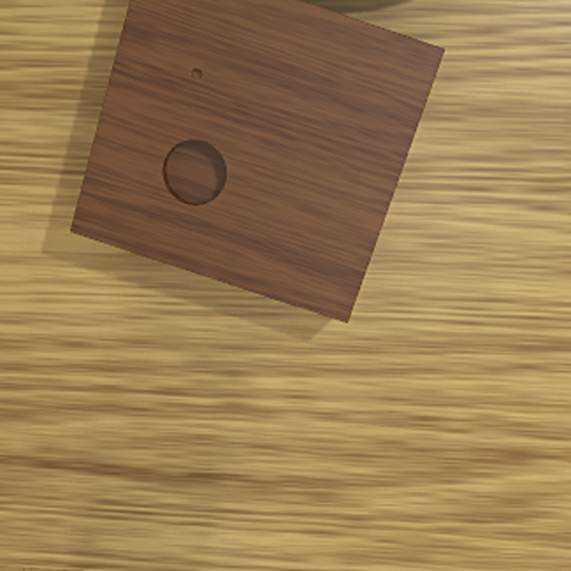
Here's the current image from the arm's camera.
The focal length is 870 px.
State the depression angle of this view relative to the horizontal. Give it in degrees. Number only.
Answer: 78
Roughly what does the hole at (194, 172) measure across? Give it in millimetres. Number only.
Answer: 30
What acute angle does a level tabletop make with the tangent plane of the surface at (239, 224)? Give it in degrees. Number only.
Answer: 0
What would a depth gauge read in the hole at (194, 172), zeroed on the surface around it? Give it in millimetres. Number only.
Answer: 9
